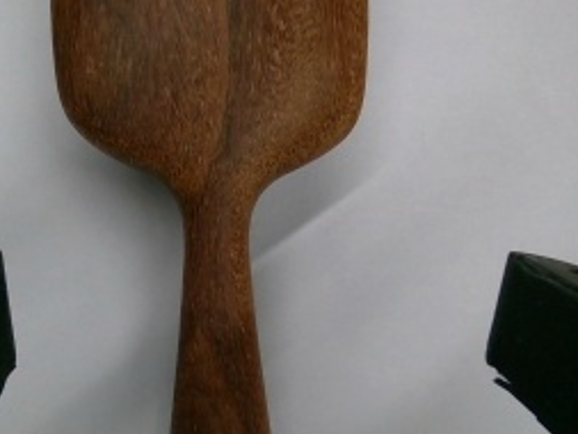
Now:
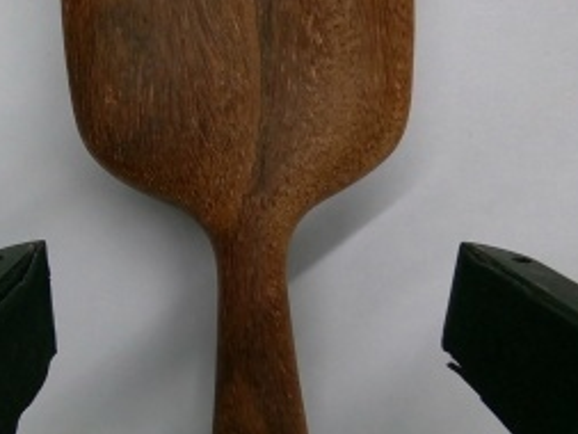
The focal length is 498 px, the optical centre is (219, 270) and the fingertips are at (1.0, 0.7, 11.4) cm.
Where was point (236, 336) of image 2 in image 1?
[199, 296]
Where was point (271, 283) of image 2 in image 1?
[233, 246]
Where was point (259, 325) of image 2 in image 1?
[221, 285]
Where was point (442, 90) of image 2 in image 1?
[396, 91]
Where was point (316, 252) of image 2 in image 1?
[278, 234]
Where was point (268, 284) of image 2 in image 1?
[231, 247]
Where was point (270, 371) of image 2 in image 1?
[231, 330]
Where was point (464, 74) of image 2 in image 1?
[417, 78]
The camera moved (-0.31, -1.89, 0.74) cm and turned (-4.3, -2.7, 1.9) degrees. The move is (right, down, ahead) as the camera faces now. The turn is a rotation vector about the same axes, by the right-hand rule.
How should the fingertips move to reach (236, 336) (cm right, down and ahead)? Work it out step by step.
Match in image 1: (199, 296)
Lens distortion: small
With the camera's turn undone = (199, 296) rotated by (4.3, 2.7, -1.9) degrees = (223, 259)
Shift in y = 259 - 336 = -77 px
Pixels from centre = 259 - 270 = -11 px
Depth = (focal length · move down - pixels from centre · move ahead) / shift = (498 · (-1.89) - (-11) · 0.74) / (-77) = (-941.22 - (-8.14)) / (-77) = -933.08 / (-77) = 12.1 cm
Right of the camera = (x - centre x) · depth / focal length = (236 - 219) · 12.1 / 498 = 0.4 cm
Down from the camera = (y - centre y) · depth / focal length = (336 - 270) · 12.1 / 498 = 1.6 cm
From the fingertips = (right, down, depth) - fingertips = (0.4, 1.6, 12.1) - (1.0, 0.7, 11.4) = (-0.6, 0.9, 0.7) cm
Between the fingers? maybe
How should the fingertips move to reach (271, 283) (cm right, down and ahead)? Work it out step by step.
Match in image 1: (233, 246)
Lens distortion: small
With the camera's turn undone = (233, 246) rotated by (4.3, 2.7, -1.9) degrees = (255, 207)
Shift in y = 207 - 283 = -76 px
Pixels from centre = 207 - 270 = -63 px
Depth = (focal length · move down - pixels from centre · move ahead) / shift = (498 · (-1.89) - (-63) · 0.74) / (-76) = (-941.22 - (-46.62)) / (-76) = -894.6 / (-76) = 11.8 cm
Right of the camera = (x - centre x) · depth / focal length = (271 - 219) · 11.8 / 498 = 1.2 cm
Down from the camera = (y - centre y) · depth / focal length = (283 - 270) · 11.8 / 498 = 0.3 cm
From the fingertips = (right, down, depth) - fingertips = (1.2, 0.3, 11.8) - (1.0, 0.7, 11.4) = (0.2, -0.4, 0.4) cm
Between the fingers? maybe
